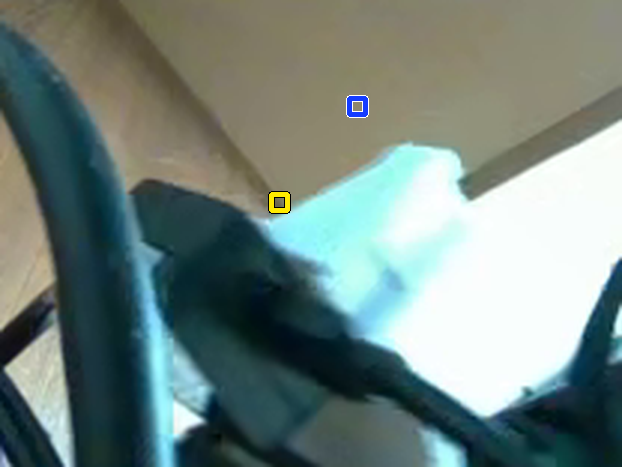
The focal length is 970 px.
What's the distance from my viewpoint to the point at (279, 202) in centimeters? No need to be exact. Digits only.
100
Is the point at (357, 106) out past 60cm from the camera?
yep
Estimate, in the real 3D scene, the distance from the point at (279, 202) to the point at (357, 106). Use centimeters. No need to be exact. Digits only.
13
